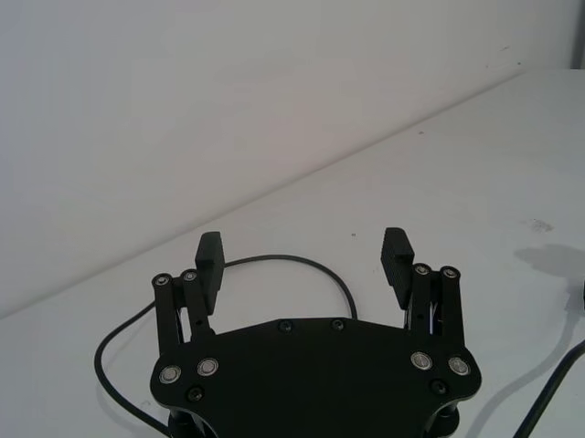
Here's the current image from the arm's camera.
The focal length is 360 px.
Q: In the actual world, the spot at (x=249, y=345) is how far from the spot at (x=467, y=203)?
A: 0.428 metres.
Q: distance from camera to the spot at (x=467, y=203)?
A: 0.458 metres.
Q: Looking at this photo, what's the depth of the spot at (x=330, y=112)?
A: 0.565 metres.
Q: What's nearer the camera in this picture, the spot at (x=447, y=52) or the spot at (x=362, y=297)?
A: The spot at (x=362, y=297).
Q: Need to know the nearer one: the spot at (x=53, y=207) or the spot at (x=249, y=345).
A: The spot at (x=249, y=345).
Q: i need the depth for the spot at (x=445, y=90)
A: 0.725 metres.
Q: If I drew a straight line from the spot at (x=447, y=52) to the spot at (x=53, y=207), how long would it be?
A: 0.699 metres.
